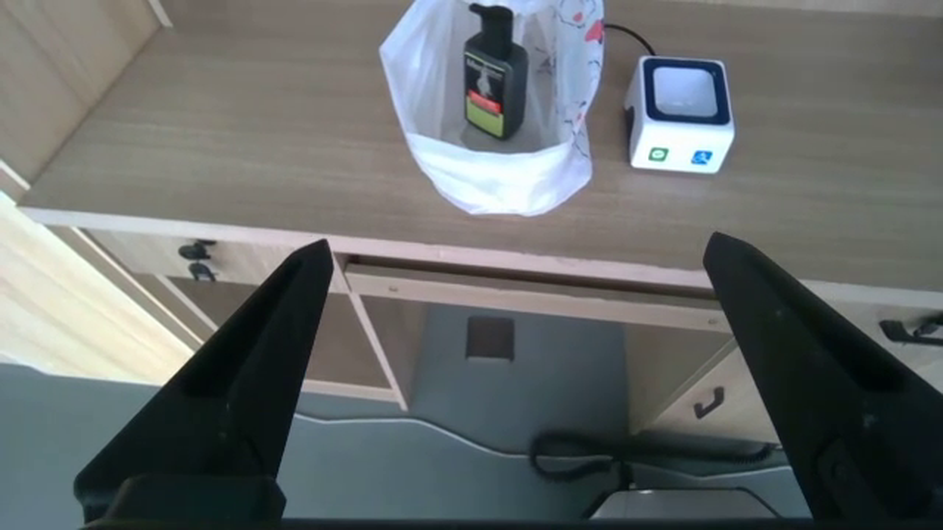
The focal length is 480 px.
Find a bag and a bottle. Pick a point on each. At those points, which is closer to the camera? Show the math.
Bag: pixel (486, 175), depth ≈ 41.8 cm
Bottle: pixel (489, 81), depth ≈ 48.1 cm
Comparison: 41.8 < 48.1
Answer: bag
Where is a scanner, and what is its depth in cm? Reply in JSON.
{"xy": [681, 114], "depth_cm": 48.6}
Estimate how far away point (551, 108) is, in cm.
54.8
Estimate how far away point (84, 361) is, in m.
0.98
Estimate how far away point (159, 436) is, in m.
0.07
